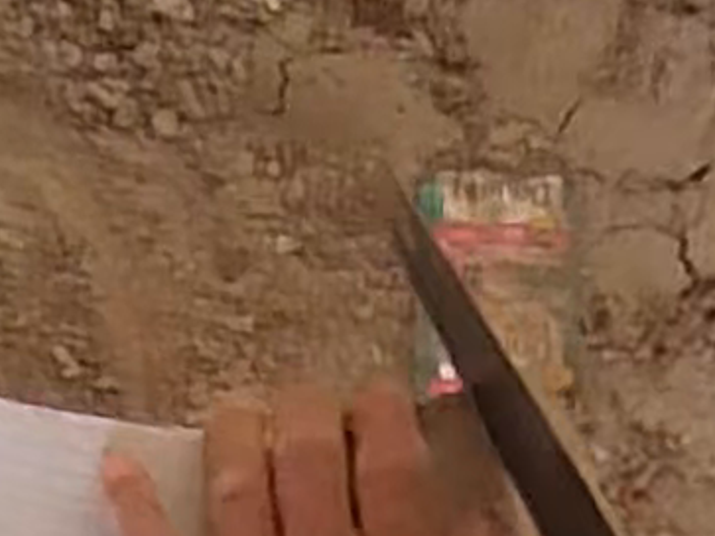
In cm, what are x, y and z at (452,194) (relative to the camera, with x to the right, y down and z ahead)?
(4.3, -3.4, 67.3)

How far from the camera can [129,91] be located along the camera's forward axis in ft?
2.266

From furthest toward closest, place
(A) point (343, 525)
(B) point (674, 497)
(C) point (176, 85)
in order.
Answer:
(C) point (176, 85)
(B) point (674, 497)
(A) point (343, 525)

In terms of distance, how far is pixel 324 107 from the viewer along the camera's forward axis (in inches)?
27.10

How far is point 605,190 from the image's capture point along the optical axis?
2.223 feet

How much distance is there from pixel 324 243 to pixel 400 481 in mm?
291

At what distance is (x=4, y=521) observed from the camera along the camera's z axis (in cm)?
39.7

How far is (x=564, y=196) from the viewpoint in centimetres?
67.8

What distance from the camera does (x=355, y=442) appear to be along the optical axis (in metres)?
0.390

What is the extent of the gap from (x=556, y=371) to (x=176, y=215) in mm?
187

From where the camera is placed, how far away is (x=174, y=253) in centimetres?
66.4

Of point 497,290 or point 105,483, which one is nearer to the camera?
point 105,483

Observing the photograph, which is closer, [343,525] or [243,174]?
[343,525]

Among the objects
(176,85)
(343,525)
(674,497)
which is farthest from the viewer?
(176,85)

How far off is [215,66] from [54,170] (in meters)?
0.093

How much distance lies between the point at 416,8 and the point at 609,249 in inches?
5.84

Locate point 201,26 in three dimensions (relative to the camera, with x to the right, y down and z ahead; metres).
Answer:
(-0.076, -0.117, 0.704)

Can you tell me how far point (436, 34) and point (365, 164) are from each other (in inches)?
2.94

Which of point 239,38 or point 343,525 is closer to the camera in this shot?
point 343,525

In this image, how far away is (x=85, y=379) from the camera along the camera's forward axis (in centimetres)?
64.2

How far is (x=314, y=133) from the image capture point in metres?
0.685

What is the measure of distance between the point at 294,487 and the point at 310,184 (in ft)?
1.008

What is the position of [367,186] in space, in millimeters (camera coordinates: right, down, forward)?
(4, -38, 675)
